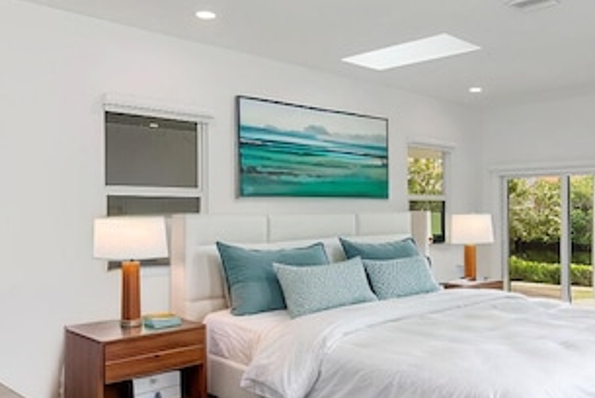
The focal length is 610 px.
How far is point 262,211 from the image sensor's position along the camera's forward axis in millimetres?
5121

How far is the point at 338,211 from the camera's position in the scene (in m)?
5.66

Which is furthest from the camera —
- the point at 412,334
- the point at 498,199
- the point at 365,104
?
the point at 498,199

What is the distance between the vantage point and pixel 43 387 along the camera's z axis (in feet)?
13.2

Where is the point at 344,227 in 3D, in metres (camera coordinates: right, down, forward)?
(0.42, 0.24, 5.23)

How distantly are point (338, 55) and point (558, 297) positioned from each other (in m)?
3.80

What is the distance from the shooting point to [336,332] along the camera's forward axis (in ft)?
10.4

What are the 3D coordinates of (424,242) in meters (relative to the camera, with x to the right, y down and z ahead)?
(1.27, 0.43, 5.93)

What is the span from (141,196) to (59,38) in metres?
1.15

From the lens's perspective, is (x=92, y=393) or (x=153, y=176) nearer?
(x=92, y=393)

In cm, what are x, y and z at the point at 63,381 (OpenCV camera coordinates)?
(-138, 110, 385)

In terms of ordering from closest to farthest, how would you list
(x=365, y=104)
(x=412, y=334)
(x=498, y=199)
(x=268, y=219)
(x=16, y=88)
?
(x=412, y=334), (x=16, y=88), (x=268, y=219), (x=365, y=104), (x=498, y=199)

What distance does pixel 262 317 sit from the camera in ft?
12.7

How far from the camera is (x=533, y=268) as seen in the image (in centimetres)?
681

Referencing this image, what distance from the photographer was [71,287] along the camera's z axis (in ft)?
13.5

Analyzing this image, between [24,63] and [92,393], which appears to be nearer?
[92,393]

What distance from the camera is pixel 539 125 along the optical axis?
6.52 meters

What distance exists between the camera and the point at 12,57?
396 cm

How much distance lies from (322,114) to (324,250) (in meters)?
1.47

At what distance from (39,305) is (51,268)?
0.24 m

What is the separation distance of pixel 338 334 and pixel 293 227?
181 centimetres

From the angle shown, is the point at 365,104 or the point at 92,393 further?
the point at 365,104

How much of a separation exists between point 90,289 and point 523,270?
4827 mm
